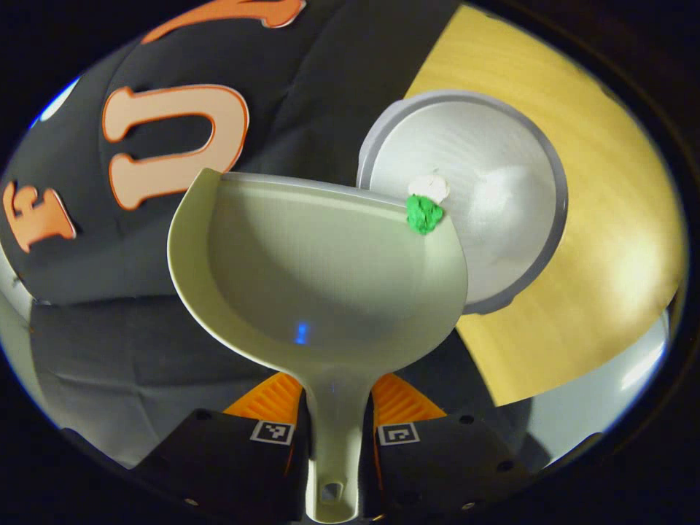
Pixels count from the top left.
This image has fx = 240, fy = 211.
At what distance from the camera does point 421,204 appear? (Unit: cm) Format: JSON
Answer:
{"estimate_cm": 18.3}
How far does point 291,302 lie from the point of view of this shot? (Unit: cm) Format: JSON
Answer:
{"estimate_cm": 15.4}
Locate a pale plastic dustpan and estimate the distance from the camera (cm). Format: JSON
Answer:
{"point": [312, 269], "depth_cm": 16.5}
